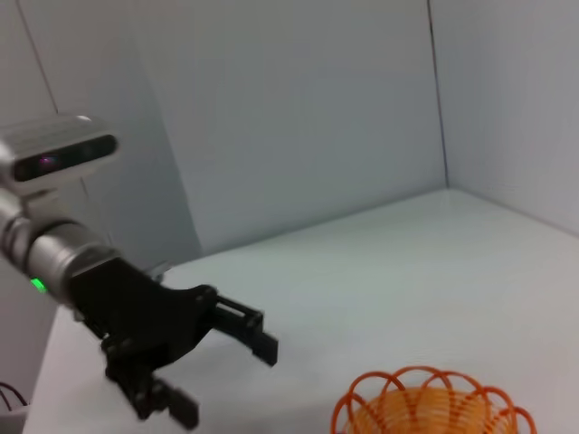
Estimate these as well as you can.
the surface at (432,74)–the surface at (500,61) distance (cm):
15.6
estimated 3D distance, the surface at (555,157) to the surface at (287,84) (cm):
35.5
depth at the surface at (176,380) (cm):
50.8
nearer to lens (the surface at (432,74) / the surface at (309,372)):
surface at (309,372)
depth to the surface at (287,84) (cm):
76.4
